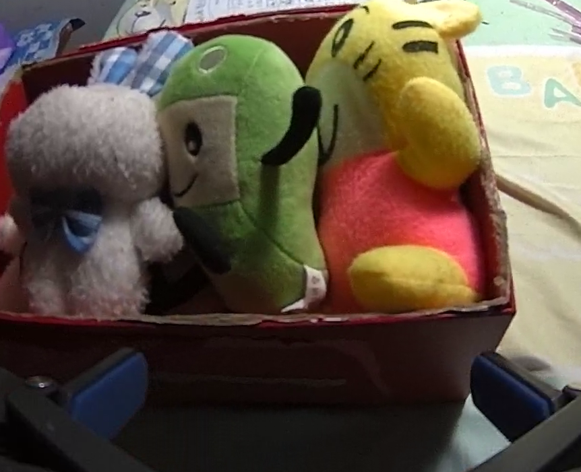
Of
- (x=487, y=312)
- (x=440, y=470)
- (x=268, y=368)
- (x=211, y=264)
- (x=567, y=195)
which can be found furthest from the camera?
(x=567, y=195)

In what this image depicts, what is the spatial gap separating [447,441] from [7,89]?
0.350 m

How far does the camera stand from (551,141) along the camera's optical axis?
0.346 metres

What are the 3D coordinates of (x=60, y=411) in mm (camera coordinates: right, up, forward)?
(-42, -32, 81)

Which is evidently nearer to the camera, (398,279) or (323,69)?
(398,279)

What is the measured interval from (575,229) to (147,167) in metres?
0.273

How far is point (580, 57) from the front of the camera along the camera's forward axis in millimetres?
390

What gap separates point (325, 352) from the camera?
7.53 inches

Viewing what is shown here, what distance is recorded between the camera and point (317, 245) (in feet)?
0.728

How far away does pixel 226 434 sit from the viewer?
276 mm

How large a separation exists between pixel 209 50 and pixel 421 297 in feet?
0.454

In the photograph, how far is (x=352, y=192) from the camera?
217 millimetres

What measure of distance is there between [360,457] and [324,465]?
2.1 centimetres

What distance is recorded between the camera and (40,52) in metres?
0.577

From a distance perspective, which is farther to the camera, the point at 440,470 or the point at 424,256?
the point at 440,470

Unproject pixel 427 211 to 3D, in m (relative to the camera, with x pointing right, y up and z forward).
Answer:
(0.054, 0.010, 0.195)

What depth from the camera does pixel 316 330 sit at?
172 mm

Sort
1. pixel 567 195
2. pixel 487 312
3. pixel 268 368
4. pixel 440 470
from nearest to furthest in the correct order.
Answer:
pixel 487 312 < pixel 268 368 < pixel 440 470 < pixel 567 195

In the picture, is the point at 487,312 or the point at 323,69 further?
the point at 323,69

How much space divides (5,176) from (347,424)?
0.863 ft

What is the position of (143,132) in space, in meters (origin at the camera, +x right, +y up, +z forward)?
(-0.063, 0.044, 0.205)

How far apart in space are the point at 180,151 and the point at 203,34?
0.109 m

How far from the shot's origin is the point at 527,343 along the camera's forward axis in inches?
10.58
